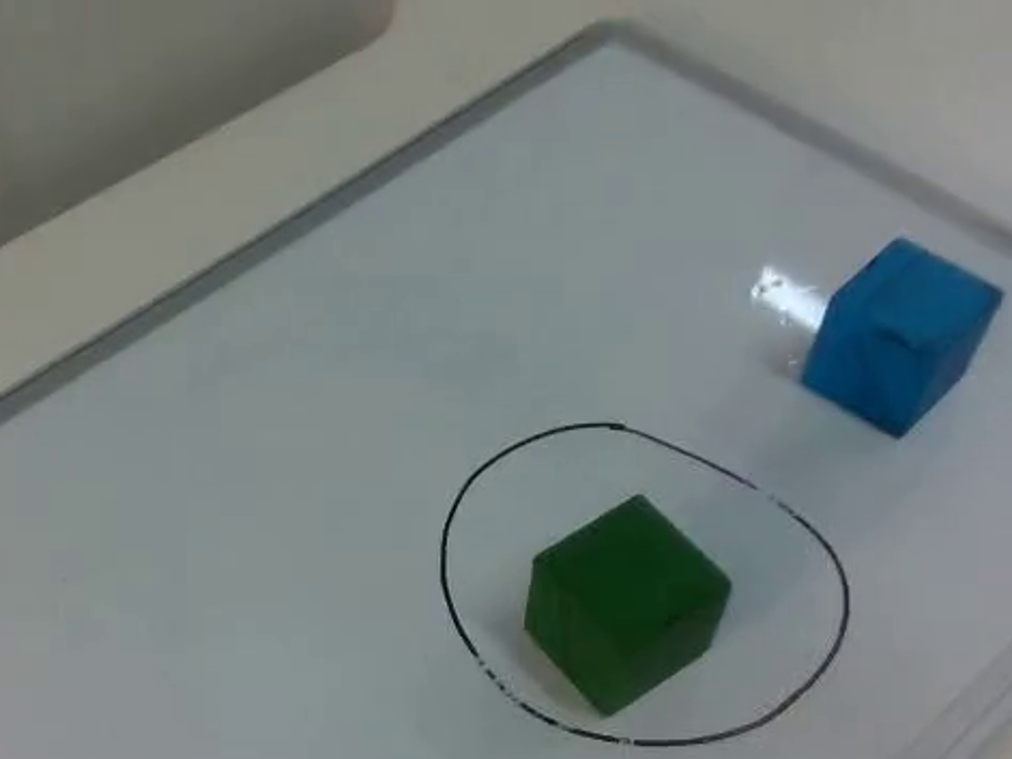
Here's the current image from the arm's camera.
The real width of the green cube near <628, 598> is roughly 69 millimeters.
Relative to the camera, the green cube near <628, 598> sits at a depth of 456 millimeters.
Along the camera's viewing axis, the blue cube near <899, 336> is 522 millimeters out.
